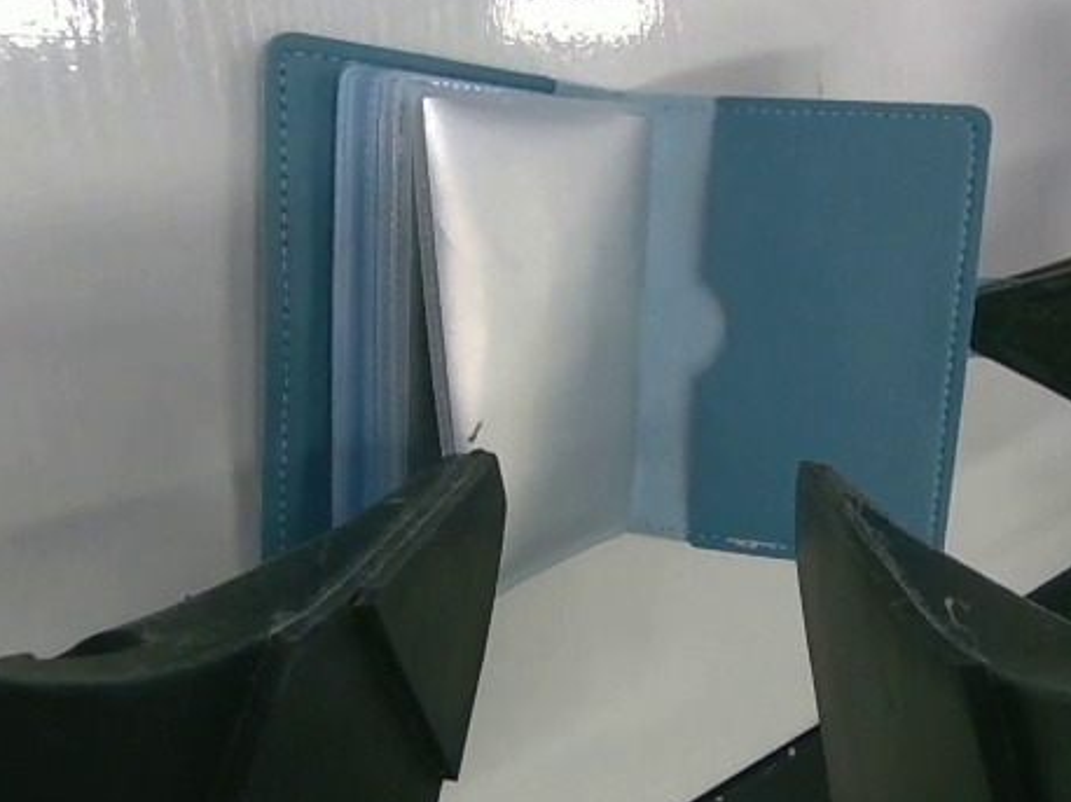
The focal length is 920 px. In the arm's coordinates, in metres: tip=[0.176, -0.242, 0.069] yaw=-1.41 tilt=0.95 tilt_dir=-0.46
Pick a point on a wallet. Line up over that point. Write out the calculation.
Wallet: pixel (660, 298)
Where the gripper would land: (520, 424)
Offset right in the picture ≈ 0.036 m
Offset up in the picture ≈ 0.023 m
Picture right, in the arm's axes = (cos(yaw), sin(yaw)) = (cos(-1.41), sin(-1.41)) = (0.160, -0.987)
Picture up, in the arm's axes = (-sin(yaw), cos(yaw)) = (0.987, 0.160)
Move = offset right × picture right + offset up × picture up = 0.036 × (0.160, -0.987) + 0.023 × (0.987, 0.160) = (0.028, -0.032) m
Goal = tip + move = (0.176, -0.242) + (0.028, -0.032) = (0.204, -0.274) m
Length of the move = √(0.028² + (-0.032)²) = 0.043 m
Lined up before moving (within 0.02 m)? 0.043 ≥ 0.02, so no
